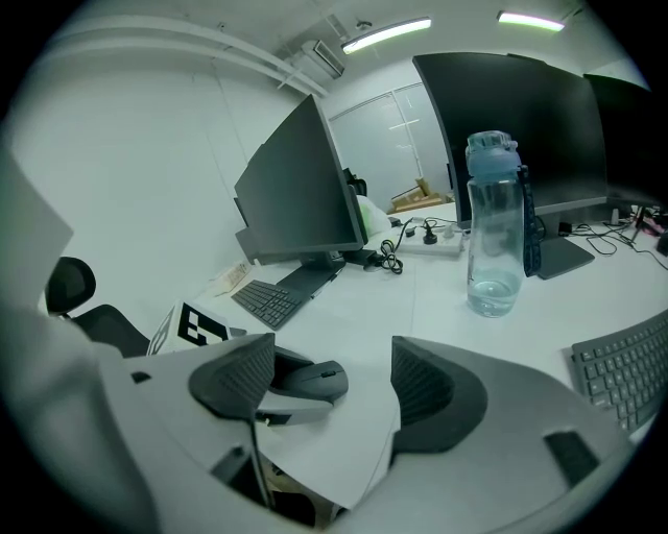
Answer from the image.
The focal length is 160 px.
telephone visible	NO
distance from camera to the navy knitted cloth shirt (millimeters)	not found
